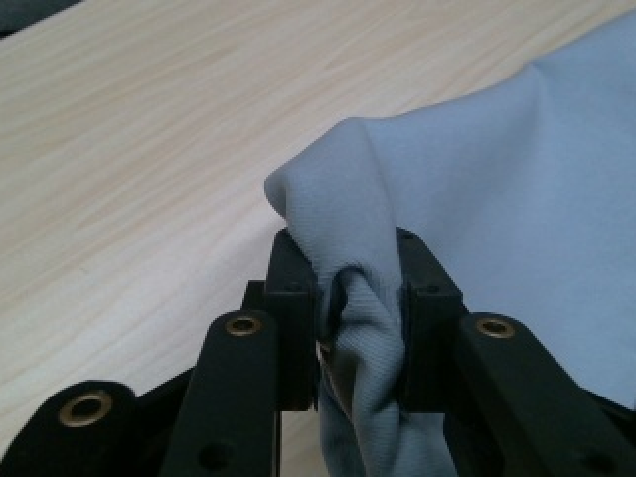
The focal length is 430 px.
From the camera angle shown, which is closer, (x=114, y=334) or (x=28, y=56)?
(x=114, y=334)

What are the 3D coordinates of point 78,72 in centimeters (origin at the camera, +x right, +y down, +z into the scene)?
(-16.4, -11.3, 28.9)

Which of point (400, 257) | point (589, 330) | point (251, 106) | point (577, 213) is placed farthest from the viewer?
point (251, 106)

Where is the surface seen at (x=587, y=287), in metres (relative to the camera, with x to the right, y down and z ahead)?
(0.133, 0.024, 0.215)

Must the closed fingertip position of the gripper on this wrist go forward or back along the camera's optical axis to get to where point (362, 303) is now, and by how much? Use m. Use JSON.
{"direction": "back", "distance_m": 0.030}

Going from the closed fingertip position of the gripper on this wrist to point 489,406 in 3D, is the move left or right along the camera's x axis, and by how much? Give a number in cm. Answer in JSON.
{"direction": "right", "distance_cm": 1.7}

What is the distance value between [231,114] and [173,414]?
0.749 ft

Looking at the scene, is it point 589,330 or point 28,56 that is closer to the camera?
point 589,330

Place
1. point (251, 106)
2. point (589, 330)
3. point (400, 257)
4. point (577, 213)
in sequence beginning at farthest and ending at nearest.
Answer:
point (251, 106)
point (577, 213)
point (589, 330)
point (400, 257)

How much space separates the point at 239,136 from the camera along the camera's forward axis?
26.0 cm

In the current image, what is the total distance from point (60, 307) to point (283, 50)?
8.18 inches

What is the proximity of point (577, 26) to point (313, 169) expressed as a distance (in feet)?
0.94

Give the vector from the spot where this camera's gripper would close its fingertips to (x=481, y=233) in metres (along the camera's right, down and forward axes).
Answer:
(0.077, -0.010, 0.110)

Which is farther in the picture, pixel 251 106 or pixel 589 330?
pixel 251 106

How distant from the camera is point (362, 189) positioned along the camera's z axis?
0.316 ft

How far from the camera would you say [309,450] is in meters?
0.19

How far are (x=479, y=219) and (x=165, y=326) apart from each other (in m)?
0.17

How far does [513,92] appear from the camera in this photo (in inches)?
9.33

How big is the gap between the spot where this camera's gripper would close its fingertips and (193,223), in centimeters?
14.4

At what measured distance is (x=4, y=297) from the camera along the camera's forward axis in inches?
8.72

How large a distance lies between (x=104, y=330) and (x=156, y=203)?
0.07 metres

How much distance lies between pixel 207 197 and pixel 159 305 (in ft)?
0.21

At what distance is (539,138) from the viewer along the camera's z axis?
24.0 centimetres

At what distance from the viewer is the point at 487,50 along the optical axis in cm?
28.1

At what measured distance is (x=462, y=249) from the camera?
0.22m

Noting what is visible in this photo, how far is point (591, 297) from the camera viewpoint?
0.21 metres

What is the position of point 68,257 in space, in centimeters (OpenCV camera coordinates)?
(-13.5, 1.0, 23.0)
